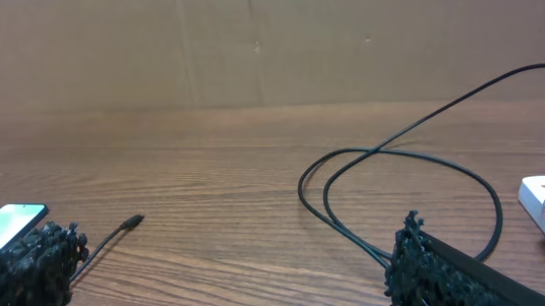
How should I move, left or right, to get my gripper in line with the phone at (x=14, y=219)? Format: JSON
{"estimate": "left"}

Estimate the distance between the camera and the phone at (x=14, y=219). In meters, please. No need to be exact. Format: JSON
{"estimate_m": 0.43}

